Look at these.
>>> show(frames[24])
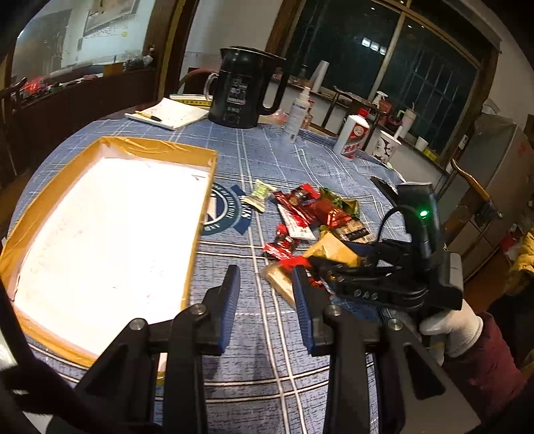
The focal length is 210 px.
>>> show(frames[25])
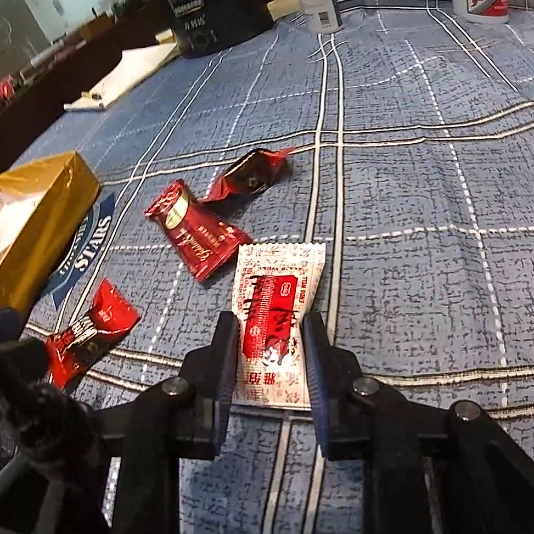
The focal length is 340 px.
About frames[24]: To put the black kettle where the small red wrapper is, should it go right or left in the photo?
right
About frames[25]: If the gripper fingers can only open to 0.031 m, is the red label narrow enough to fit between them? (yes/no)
yes
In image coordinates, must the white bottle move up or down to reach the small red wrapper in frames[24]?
down
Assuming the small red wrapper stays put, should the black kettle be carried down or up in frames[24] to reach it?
down
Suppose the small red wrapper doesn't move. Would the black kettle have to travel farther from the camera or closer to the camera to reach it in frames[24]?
closer
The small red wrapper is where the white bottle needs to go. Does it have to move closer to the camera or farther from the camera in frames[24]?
closer
